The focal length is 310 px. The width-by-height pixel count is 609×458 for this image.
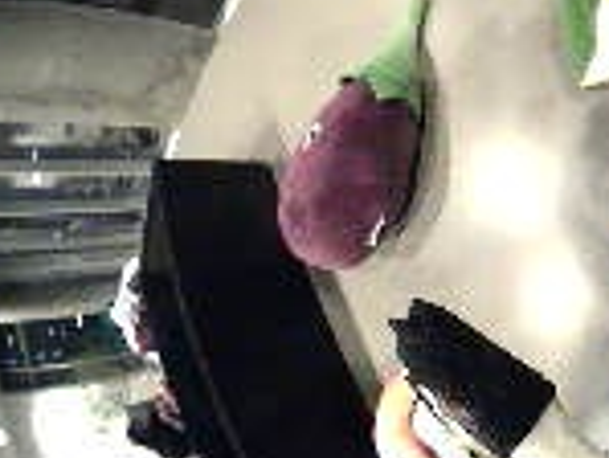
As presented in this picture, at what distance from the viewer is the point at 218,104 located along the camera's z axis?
21.48 inches

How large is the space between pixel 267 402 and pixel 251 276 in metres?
0.117

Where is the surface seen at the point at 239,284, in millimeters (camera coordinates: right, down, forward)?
(-63, 52, 302)

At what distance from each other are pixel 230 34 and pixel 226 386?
1.748 feet

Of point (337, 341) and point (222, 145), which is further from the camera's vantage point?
point (222, 145)

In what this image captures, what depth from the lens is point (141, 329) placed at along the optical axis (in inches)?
67.00

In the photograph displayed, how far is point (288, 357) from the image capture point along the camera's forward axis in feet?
0.955

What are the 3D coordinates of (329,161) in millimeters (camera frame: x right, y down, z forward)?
(13, -39, 178)

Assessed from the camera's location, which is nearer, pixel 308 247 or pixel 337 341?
pixel 308 247

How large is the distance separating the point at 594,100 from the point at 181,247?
1.093 feet

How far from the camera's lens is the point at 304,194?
0.189 m

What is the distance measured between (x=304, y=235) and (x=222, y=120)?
1.345 ft

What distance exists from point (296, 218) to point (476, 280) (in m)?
0.127

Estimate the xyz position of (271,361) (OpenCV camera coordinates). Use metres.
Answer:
(-0.034, 0.120, 0.281)

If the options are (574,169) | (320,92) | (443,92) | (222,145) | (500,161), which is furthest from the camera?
(222,145)

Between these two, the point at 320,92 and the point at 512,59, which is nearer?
the point at 512,59

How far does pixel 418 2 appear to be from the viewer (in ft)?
0.594

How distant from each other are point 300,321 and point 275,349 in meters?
0.041

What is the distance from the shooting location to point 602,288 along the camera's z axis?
4.63 inches

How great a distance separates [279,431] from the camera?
251mm

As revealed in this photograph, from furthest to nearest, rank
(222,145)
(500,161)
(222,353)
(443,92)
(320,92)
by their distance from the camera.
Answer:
(222,145)
(320,92)
(222,353)
(443,92)
(500,161)

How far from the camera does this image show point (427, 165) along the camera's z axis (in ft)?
0.682

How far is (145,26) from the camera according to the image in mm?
1341
